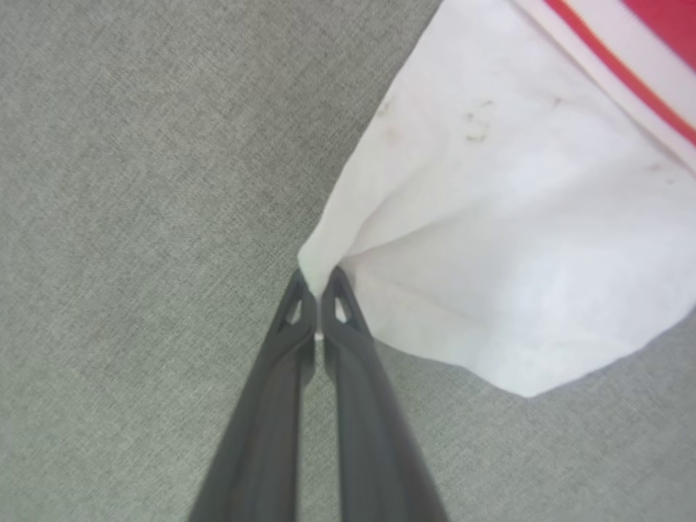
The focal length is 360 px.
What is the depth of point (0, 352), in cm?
15.0
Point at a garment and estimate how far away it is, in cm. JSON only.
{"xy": [532, 229], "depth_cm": 12.0}
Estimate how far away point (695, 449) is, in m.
0.137
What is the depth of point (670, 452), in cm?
13.7
